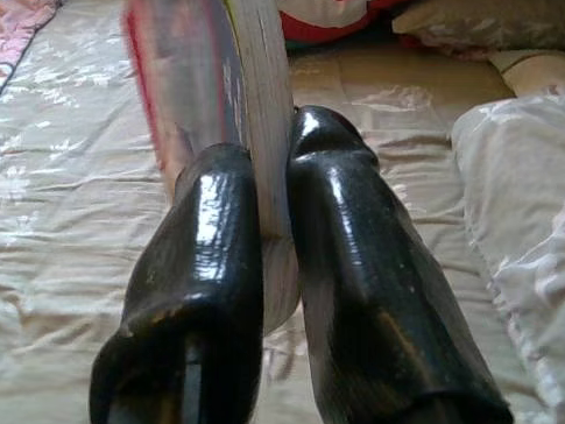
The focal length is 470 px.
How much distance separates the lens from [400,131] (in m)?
0.747

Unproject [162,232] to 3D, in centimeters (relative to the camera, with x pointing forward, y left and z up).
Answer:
(7.1, 1.8, -0.3)

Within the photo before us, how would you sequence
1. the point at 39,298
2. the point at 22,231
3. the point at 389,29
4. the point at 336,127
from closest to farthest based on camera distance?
the point at 336,127
the point at 39,298
the point at 22,231
the point at 389,29

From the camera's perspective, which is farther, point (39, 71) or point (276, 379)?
point (39, 71)

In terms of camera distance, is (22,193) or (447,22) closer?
(22,193)

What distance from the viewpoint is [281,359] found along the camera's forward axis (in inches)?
18.38

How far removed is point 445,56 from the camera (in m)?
0.909

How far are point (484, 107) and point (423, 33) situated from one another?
267 mm

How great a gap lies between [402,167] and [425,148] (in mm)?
58

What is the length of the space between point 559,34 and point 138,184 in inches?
31.08

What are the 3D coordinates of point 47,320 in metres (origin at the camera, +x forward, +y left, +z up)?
(0.496, 0.254, -0.117)

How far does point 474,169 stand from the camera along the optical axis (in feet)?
1.986

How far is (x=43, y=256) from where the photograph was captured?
56.1 centimetres

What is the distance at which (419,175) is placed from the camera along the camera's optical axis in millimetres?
677

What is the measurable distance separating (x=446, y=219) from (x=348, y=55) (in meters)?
0.439

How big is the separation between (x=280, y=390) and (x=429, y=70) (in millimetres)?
668

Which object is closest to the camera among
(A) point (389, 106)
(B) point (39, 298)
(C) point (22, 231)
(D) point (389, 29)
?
(B) point (39, 298)

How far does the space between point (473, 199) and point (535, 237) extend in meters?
0.114

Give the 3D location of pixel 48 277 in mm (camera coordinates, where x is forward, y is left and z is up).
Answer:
(538, 275, -77)

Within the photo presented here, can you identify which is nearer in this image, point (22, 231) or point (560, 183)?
point (560, 183)

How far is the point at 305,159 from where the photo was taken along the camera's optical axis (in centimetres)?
7.6

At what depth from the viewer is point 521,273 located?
48.0 centimetres

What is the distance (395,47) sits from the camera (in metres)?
0.933
